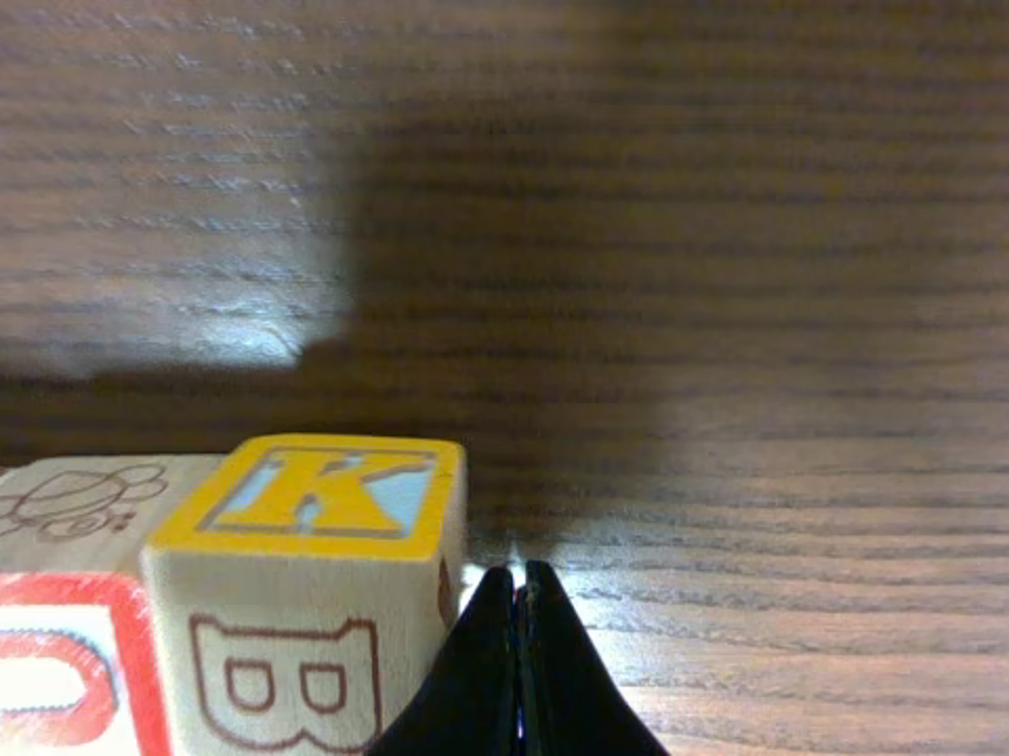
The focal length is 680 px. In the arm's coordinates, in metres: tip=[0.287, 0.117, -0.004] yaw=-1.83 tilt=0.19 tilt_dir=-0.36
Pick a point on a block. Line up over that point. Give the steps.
Block: at (303, 559)
Spot straight below the gripper: (498, 584)
Gap right in the image ≈ -0.022 m
Gap up in the image ≈ 0.020 m
Image right, in the arm's axes = (cos(yaw), sin(yaw)) = (cos(-1.83), sin(-1.83)) = (-0.256, -0.967)
Image up, in the arm's axes = (-sin(yaw), cos(yaw)) = (0.967, -0.256)
Move = gap right × image right + gap up × image up = -0.022 × (-0.256, -0.967) + 0.020 × (0.967, -0.256) = (0.025, 0.016) m
Goal = tip + move = (0.287, 0.117) + (0.025, 0.016) = (0.312, 0.133) m
Length of the move = √(0.025² + 0.016²) = 0.030 m
Lined up before the move (within 0.02 m)? 0.030 ≥ 0.02, so no
